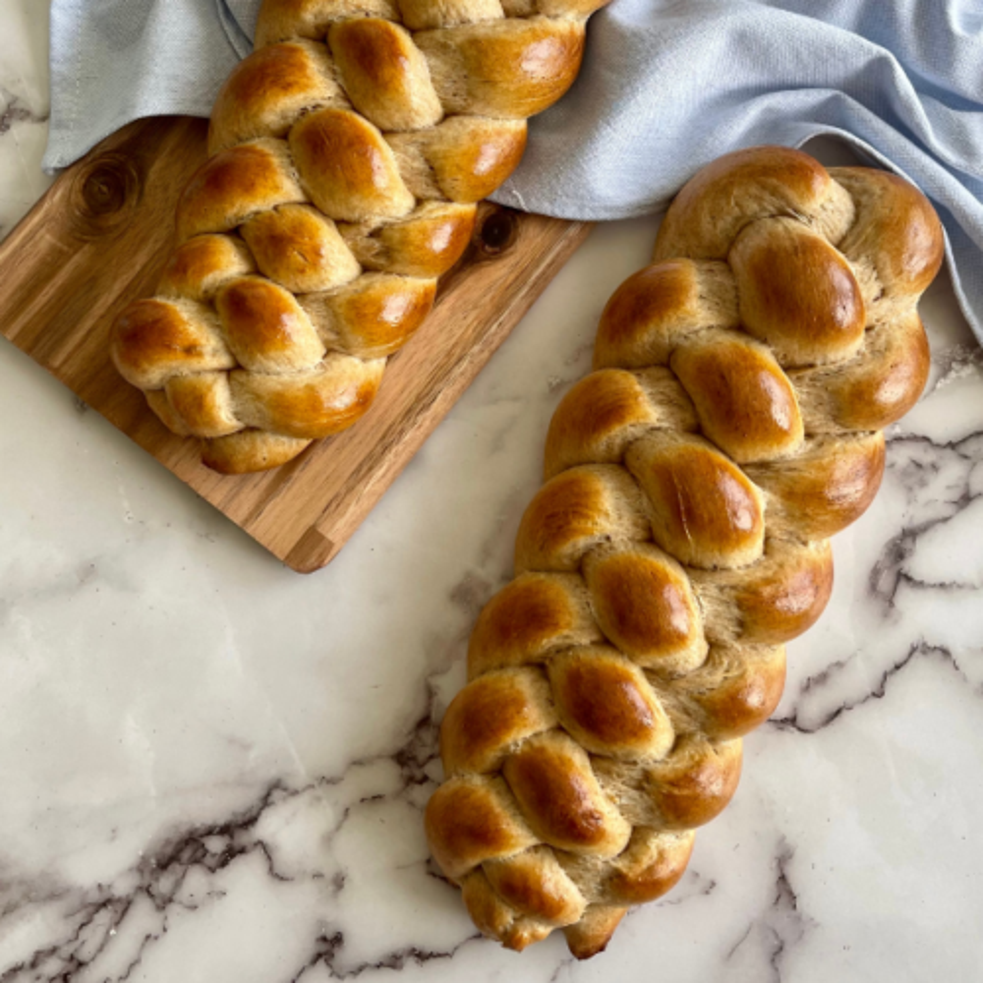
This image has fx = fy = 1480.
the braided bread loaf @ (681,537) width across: 0.126 m
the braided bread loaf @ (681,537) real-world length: 0.350 m
